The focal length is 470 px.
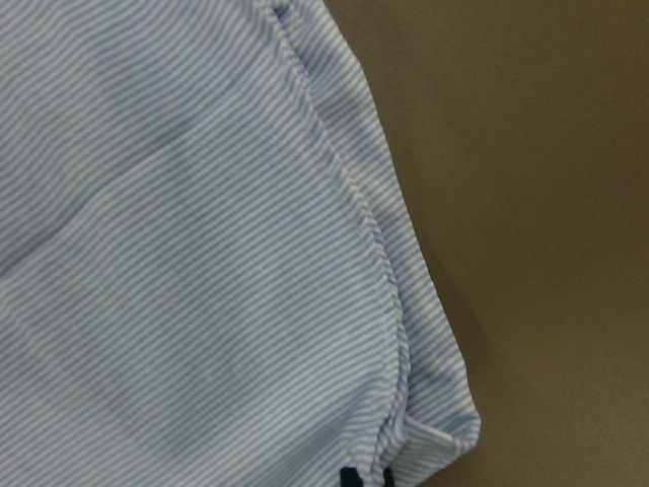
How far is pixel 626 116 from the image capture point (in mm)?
156

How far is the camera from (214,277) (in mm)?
156

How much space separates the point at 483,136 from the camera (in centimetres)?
15.8

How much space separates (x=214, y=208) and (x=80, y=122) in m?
0.051

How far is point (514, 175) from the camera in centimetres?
15.8

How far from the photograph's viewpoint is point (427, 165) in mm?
159

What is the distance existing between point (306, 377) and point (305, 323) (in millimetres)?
18

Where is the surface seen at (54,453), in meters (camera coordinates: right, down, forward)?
(-0.092, 0.072, 0.159)

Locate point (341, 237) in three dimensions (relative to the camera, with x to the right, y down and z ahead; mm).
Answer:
(5, -1, 151)

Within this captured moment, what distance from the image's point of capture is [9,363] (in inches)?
6.20

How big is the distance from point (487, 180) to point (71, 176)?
0.138 m

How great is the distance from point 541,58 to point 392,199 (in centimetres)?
6.8

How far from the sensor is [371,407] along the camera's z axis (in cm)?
14.7

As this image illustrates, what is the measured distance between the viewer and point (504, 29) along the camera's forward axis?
0.512 ft

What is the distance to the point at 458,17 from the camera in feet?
0.513

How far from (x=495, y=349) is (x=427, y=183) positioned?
6.2 cm

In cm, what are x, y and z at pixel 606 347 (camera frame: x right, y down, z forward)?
(9.6, 3.6, 16.0)

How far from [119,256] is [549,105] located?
15.1 cm
